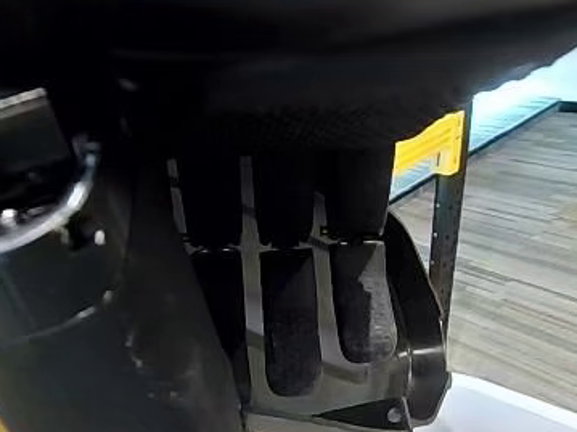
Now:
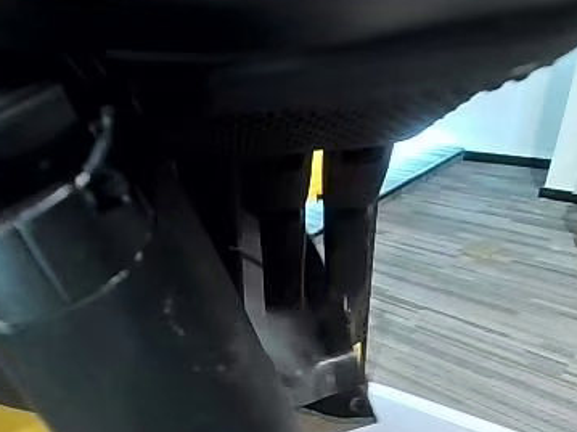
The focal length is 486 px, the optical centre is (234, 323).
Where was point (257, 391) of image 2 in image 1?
on the gripper
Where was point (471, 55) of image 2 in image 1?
on the gripper
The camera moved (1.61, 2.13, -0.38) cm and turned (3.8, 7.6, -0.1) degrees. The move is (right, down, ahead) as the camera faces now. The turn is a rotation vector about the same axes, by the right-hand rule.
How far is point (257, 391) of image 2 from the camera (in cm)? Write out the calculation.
Match in image 1: it moves with the camera, so can't triangulate
Estimated depth ≈ 7.3 cm
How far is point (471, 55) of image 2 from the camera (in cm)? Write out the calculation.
Match in image 1: it moves with the camera, so can't triangulate
Estimated depth ≈ 5.1 cm
